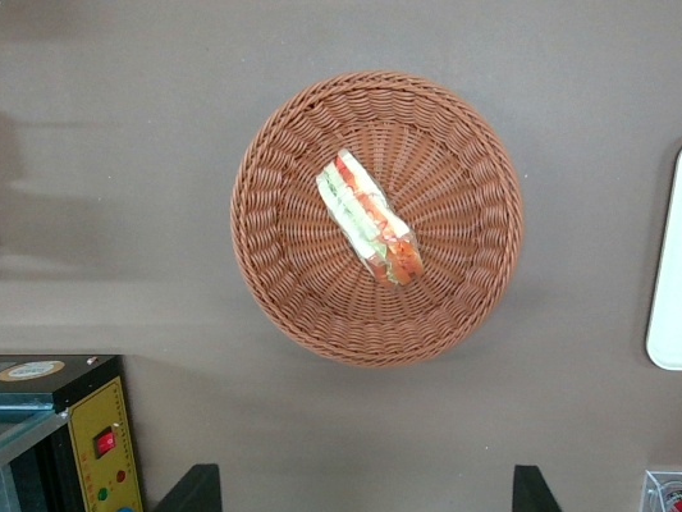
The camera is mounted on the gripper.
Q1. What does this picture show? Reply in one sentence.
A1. A round brown wicker basket holding a clear-wrapped item with white, green and orange-red layers sits on a plain grey surface, with part of a black and yellow machine at the lower left and a white object at the right edge.

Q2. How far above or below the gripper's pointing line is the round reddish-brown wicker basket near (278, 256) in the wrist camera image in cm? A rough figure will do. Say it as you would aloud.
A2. Up by five centimetres.

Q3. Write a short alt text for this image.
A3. Wrapped, layered food-like item in a round wicker basket on a grey surface, seen from above.

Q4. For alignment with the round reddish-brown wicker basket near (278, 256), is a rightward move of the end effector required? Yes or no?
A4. No.

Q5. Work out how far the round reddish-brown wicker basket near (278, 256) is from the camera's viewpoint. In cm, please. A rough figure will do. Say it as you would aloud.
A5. Fifty-four centimetres.

